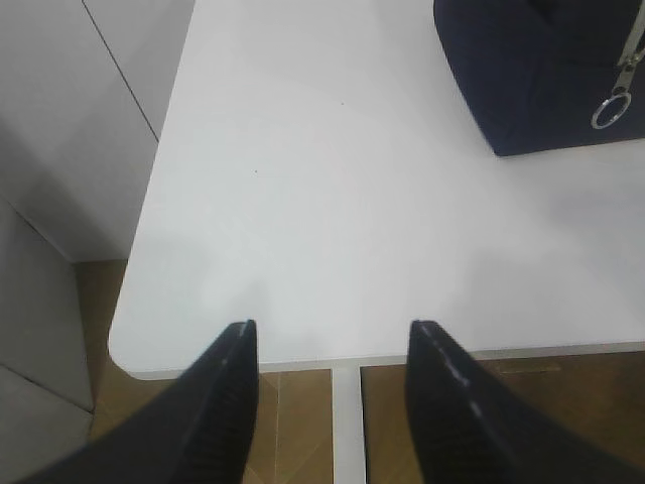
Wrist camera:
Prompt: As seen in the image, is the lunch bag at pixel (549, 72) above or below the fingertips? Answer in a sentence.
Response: The lunch bag at pixel (549, 72) appears above the fingertips in the image.

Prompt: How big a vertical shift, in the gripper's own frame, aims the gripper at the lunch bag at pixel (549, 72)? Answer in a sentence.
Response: On the wrist cam picture, the lunch bag at pixel (549, 72) is away from where the fingers aim, vertically, by 50 millimeters up.

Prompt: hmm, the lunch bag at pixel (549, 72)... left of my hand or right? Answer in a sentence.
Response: The side of the gripper that the lunch bag at pixel (549, 72) is on is the right.

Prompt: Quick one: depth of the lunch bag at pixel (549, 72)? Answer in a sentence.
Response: The lunch bag at pixel (549, 72) appears at a camera distance of 319 millimeters.

